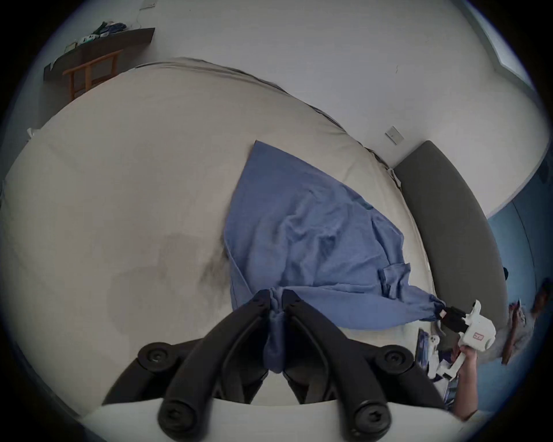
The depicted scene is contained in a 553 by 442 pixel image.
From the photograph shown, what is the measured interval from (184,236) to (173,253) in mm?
31

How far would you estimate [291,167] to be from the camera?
358mm

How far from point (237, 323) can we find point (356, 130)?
1.374 m

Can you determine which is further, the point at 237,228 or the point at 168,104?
the point at 168,104

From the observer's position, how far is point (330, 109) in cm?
93.8

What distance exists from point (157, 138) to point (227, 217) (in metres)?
0.244

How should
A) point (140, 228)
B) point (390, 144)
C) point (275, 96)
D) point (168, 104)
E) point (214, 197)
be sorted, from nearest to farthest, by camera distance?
point (140, 228) < point (214, 197) < point (168, 104) < point (275, 96) < point (390, 144)

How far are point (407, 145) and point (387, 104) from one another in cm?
43.7

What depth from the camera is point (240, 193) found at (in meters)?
0.287

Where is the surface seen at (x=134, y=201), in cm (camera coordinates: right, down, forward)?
(-22.0, -3.2, 19.1)

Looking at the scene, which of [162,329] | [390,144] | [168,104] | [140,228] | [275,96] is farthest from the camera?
[390,144]

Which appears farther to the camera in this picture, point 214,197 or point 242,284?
point 214,197

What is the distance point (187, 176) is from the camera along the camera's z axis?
25.8cm

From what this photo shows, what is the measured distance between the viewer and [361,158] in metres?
0.835

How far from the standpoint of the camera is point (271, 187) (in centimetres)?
30.6

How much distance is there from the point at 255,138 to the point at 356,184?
0.418m

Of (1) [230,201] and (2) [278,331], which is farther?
(1) [230,201]

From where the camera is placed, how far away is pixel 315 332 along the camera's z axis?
64mm

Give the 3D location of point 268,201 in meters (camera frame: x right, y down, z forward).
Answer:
(-0.015, -0.036, 0.287)

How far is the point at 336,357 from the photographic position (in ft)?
0.155

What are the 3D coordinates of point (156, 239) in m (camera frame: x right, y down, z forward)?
(-0.168, 0.025, 0.189)

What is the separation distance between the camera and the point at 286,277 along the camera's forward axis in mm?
215

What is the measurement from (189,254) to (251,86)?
875mm
